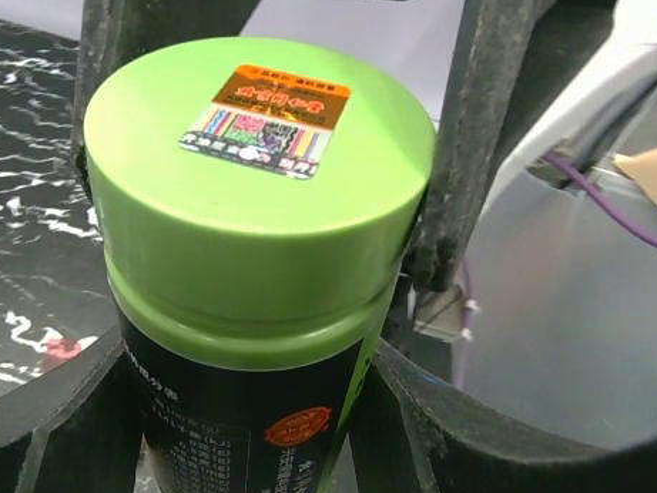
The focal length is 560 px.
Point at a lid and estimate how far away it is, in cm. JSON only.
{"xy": [258, 203], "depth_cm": 6.6}
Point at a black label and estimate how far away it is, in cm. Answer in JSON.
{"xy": [240, 440], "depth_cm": 9.9}
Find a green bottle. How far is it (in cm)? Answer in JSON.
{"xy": [261, 165], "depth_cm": 7.0}
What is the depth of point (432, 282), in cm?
7.7
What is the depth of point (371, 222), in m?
0.07
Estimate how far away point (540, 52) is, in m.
0.10
